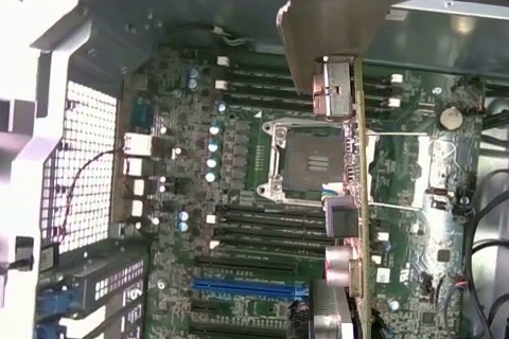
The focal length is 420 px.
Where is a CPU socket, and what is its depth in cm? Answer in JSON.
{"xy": [306, 147], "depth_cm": 36.7}
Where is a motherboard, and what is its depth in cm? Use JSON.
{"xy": [230, 216], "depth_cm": 36.7}
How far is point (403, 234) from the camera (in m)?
0.374
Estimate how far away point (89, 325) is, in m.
0.276
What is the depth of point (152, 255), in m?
0.372
